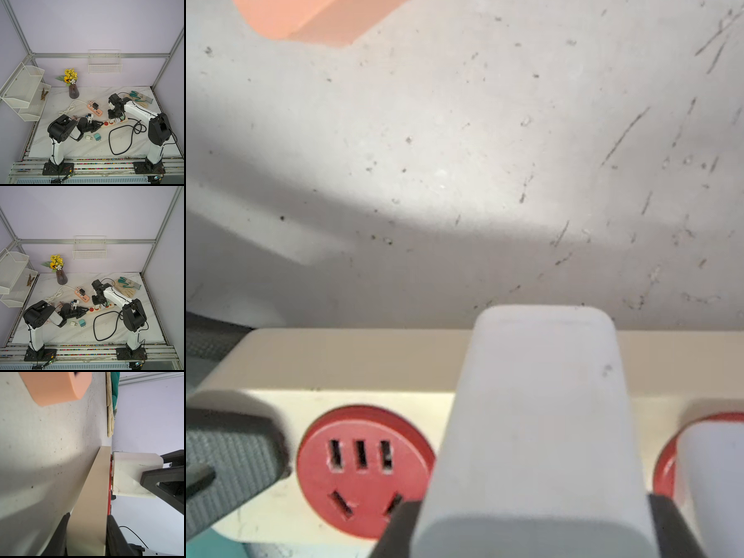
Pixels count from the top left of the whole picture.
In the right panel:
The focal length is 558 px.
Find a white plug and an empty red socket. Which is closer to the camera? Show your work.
White plug: at (533, 416), depth ≈ 8.8 cm
Empty red socket: at (362, 459), depth ≈ 14.0 cm
Depths: 8.8 < 14.0
Answer: white plug
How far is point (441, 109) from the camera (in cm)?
16.4
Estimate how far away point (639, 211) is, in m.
0.162
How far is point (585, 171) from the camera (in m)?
0.162
